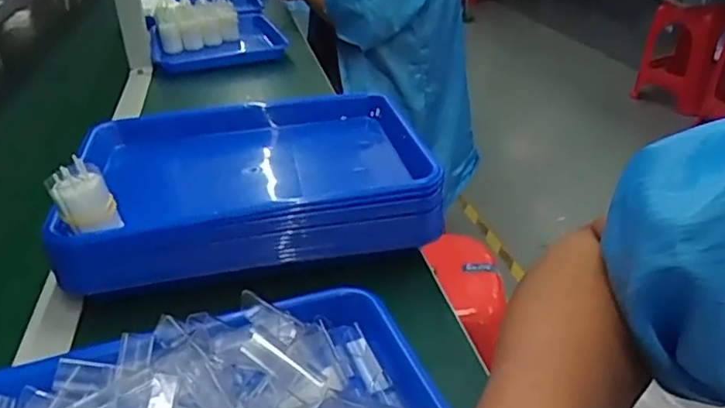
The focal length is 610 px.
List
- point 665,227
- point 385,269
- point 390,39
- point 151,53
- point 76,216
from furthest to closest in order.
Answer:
point 390,39, point 151,53, point 385,269, point 76,216, point 665,227

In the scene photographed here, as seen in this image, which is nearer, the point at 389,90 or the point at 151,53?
the point at 151,53

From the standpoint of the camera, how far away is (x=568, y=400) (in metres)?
0.25

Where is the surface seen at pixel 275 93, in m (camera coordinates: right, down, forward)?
(-0.152, -0.193, 1.074)

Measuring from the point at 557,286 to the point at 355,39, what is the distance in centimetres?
107.5

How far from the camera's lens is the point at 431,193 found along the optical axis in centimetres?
51.9

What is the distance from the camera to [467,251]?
1.18m

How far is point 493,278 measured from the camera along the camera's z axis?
3.645 ft

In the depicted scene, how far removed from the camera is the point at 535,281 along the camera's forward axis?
1.079ft

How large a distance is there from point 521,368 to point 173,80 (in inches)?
37.39

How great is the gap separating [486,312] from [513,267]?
78.1 cm

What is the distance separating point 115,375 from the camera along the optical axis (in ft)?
1.25

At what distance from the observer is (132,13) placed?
103.1cm

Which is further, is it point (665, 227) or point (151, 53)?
point (151, 53)

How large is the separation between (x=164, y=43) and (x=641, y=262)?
1.08 metres

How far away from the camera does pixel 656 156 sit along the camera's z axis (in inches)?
11.54

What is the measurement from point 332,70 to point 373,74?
99 mm

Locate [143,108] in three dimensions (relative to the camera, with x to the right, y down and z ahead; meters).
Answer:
(-0.389, -0.171, 1.095)

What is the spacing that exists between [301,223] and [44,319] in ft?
0.75

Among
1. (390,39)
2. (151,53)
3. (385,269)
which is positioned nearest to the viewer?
(385,269)

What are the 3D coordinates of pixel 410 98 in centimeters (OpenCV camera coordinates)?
(11.4, -24.9, 145.1)

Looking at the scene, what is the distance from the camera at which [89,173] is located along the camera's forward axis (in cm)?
48.0

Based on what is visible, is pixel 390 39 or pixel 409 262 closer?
pixel 409 262
